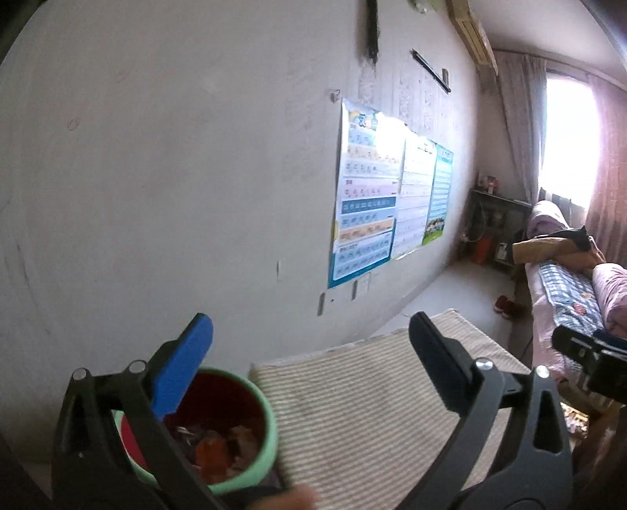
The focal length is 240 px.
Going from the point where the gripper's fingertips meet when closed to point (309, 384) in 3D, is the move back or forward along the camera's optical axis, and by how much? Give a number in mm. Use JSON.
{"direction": "forward", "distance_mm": 233}

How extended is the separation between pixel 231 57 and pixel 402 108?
69.1 cm

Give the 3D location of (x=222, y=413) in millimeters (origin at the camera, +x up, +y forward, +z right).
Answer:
(-308, 346, -165)

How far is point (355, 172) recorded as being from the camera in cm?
70.1

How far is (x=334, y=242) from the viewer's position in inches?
28.81

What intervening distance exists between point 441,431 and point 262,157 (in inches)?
24.26

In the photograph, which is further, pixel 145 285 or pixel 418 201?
pixel 418 201

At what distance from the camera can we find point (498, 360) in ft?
1.236

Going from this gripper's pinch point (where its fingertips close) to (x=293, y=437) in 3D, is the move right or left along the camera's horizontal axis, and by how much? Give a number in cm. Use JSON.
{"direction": "left", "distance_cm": 2.6}

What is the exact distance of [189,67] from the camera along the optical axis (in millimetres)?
307

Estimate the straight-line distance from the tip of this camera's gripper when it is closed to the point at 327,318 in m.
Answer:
0.740

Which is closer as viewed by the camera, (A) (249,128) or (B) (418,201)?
(A) (249,128)

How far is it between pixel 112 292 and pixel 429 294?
1.710 m

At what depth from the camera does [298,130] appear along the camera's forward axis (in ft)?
1.712

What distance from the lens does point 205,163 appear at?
40.4 cm

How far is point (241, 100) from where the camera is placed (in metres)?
0.405

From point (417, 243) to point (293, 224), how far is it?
87.9 cm

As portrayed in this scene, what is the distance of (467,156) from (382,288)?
148.8cm

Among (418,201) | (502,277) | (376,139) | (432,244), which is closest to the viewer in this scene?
(376,139)

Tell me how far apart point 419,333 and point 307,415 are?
30.7cm

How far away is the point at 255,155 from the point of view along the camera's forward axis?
473 millimetres

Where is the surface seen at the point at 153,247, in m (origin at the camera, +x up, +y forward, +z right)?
(-0.001, 0.381, -0.297)

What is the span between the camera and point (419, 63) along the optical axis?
2.602ft

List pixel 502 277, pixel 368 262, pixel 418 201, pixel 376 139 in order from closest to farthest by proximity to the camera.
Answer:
1. pixel 376 139
2. pixel 368 262
3. pixel 418 201
4. pixel 502 277

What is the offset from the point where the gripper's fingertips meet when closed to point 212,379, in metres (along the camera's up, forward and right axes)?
(-0.191, 0.211, -0.169)

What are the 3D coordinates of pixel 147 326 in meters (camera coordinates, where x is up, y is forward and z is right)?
(-0.169, 0.404, -0.348)
